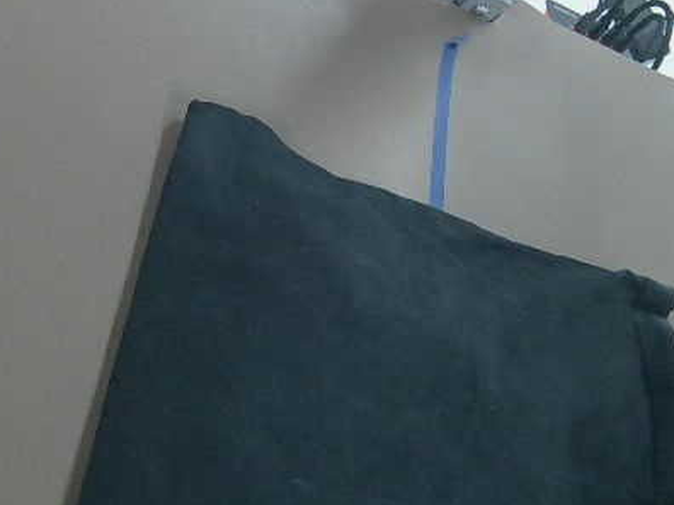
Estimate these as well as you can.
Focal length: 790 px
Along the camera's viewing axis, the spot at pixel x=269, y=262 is 39.7 cm out.
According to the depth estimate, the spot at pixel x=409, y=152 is 47.6 cm from the camera.
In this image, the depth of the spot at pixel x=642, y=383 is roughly 51.0 cm.
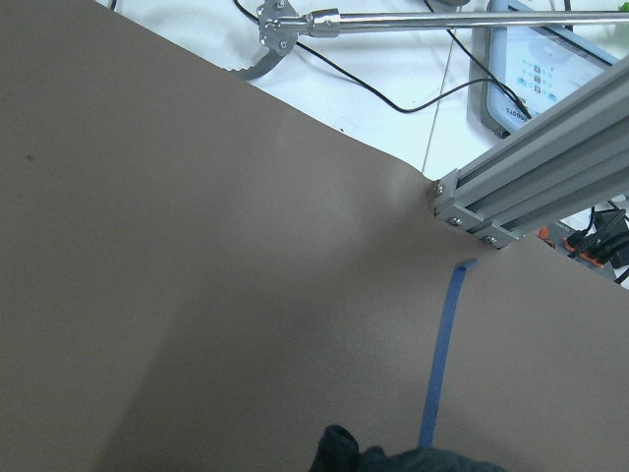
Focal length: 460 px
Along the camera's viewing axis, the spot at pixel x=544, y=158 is 26.2 cm out.
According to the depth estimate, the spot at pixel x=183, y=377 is 24.2 cm from the camera.
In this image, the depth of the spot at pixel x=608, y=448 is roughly 33.9 cm.
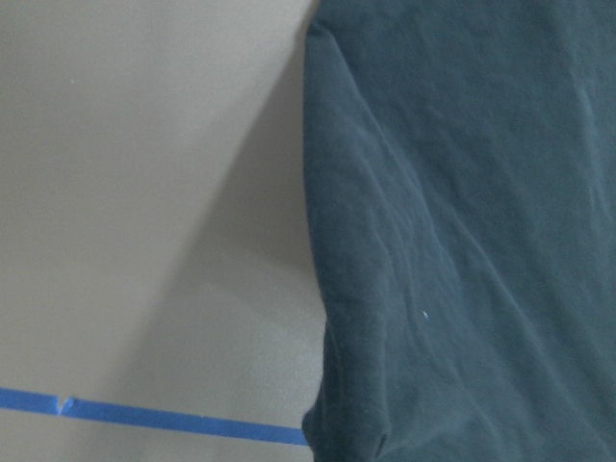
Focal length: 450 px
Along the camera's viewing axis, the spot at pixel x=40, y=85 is 19.1 cm out.
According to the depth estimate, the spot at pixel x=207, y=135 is 21.7 cm from the camera.
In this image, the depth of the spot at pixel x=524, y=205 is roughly 27.2 cm.
